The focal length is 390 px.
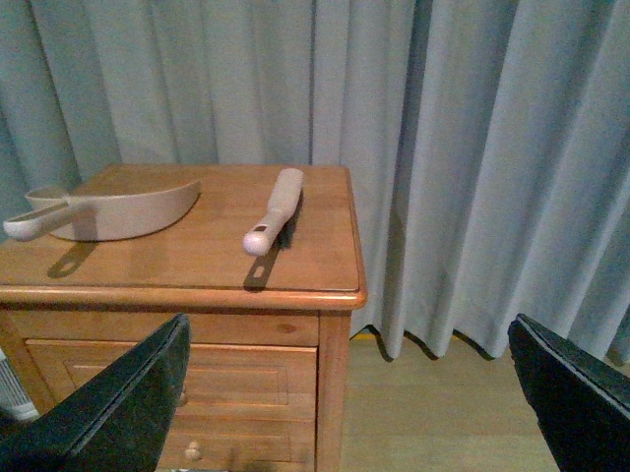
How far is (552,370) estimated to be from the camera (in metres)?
0.084

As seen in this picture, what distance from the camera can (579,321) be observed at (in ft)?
3.301

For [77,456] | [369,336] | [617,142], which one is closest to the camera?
[77,456]

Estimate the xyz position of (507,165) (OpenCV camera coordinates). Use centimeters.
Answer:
(38.3, -14.7, 77.0)

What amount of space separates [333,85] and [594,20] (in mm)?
426

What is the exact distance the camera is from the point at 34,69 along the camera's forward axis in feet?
2.214

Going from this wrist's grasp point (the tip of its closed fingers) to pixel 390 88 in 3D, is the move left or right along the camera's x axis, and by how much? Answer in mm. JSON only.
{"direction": "right", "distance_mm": 133}

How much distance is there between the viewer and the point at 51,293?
430 millimetres

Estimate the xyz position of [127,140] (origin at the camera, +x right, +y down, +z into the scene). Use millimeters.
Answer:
(-357, -191, 746)

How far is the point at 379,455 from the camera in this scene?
2.688 feet

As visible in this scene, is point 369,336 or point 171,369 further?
point 369,336

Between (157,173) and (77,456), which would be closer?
(77,456)

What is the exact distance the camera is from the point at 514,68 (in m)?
0.643

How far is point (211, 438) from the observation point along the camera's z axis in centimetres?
57.0

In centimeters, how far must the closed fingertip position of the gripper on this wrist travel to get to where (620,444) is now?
5.8

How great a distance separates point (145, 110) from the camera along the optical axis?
0.716 m

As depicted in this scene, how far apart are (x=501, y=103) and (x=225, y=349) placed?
60.1 cm

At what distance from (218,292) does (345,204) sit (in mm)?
254

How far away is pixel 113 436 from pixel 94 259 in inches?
18.52

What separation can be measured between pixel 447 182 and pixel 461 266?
0.639 ft

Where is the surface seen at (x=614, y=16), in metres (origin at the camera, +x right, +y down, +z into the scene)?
(0.464, -0.346, 0.601)

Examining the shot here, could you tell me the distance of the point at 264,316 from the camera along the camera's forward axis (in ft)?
1.487

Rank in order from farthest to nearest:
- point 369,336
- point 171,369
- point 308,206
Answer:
point 369,336, point 308,206, point 171,369

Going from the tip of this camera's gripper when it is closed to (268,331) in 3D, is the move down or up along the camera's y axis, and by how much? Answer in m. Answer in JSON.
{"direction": "down", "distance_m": 0.087}

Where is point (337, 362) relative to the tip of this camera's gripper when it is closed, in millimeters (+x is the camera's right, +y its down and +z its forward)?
(21, 129, 383)

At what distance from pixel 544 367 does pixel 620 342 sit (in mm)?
1208

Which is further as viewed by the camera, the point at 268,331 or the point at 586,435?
the point at 268,331
